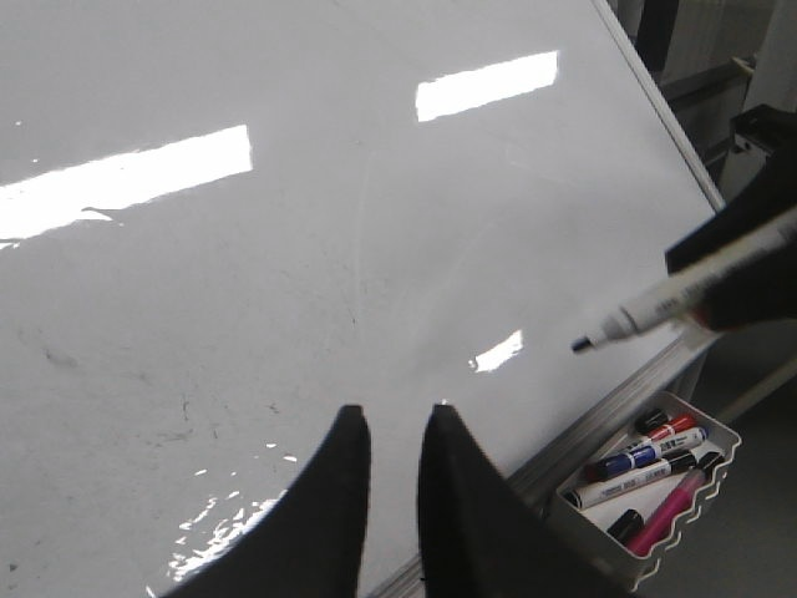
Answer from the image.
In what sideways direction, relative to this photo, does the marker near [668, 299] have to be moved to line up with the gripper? Left
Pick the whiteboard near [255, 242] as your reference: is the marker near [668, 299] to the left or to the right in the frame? Right
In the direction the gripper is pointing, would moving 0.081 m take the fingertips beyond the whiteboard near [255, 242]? No
